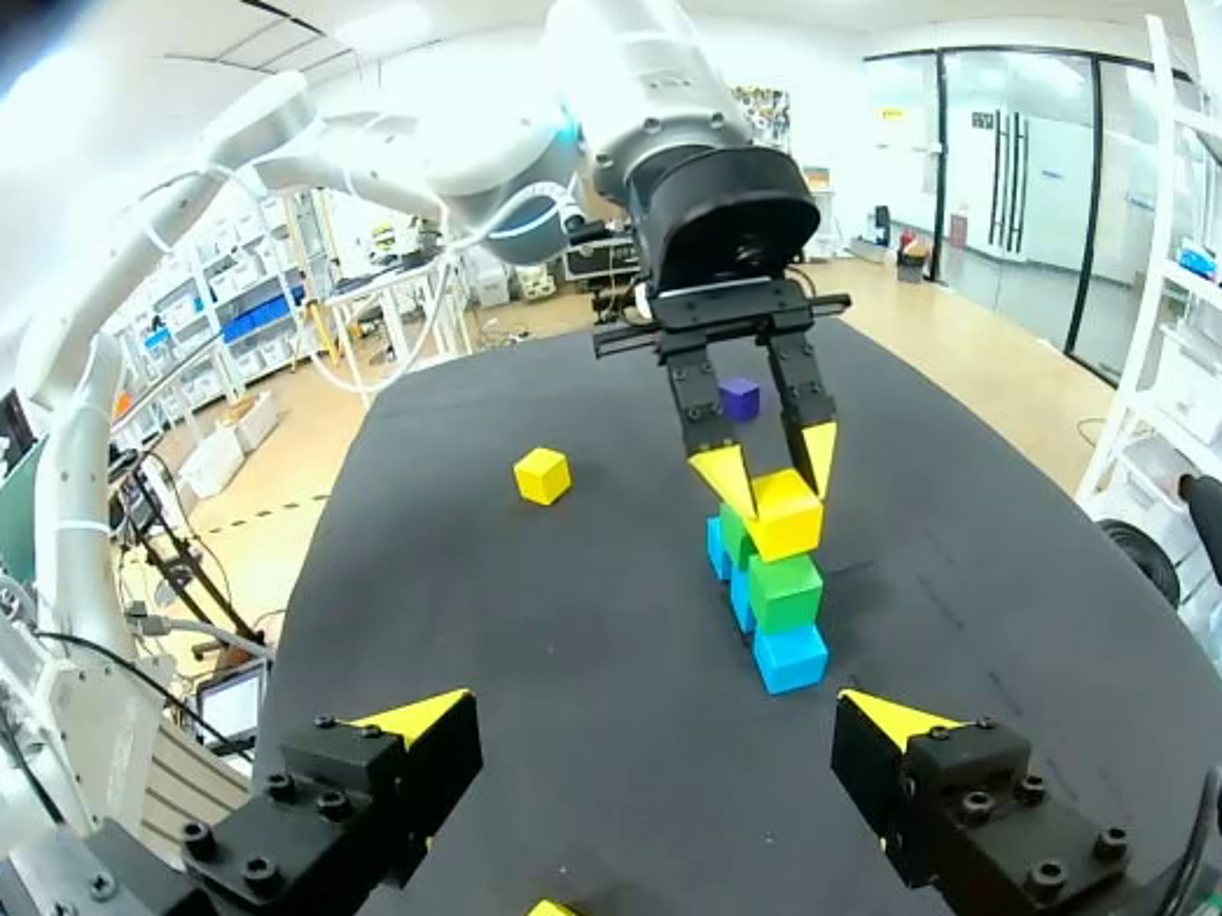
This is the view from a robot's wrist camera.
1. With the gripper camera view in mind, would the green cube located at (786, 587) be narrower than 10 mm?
no
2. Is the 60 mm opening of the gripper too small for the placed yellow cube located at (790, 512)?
no
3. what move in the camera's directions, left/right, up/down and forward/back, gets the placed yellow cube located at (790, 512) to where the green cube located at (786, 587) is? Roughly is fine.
1 mm left, 35 mm down, 4 mm forward
